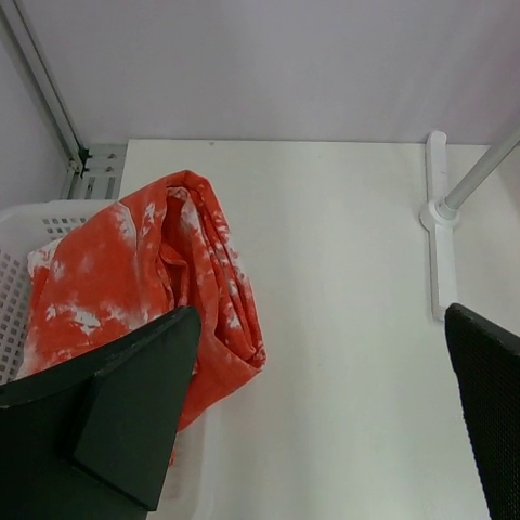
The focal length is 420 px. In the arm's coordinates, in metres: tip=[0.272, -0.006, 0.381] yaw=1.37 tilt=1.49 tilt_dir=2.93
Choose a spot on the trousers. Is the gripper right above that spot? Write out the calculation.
Trousers: pixel (137, 282)
Spot straight below the gripper: (280, 479)
Error right in the picture: about -0.148 m
Error up in the picture: about 0.142 m
Picture right, in the arm's axes = (cos(yaw), sin(yaw)) = (cos(1.37), sin(1.37)) = (0.199, 0.980)
Picture up, in the arm's axes = (-sin(yaw), cos(yaw)) = (-0.980, 0.199)
Move = error right * picture right + error up * picture up = -0.148 * (0.199, 0.980) + 0.142 * (-0.980, 0.199) = (-0.169, -0.117) m
New position = tip + move = (0.272, -0.006) + (-0.169, -0.117) = (0.103, -0.123) m
Distance to move = sqrt((-0.169)^2 + (-0.117)^2) = 0.206 m
Lined up (within 0.02 m)? 0.206 >= 0.02, so no
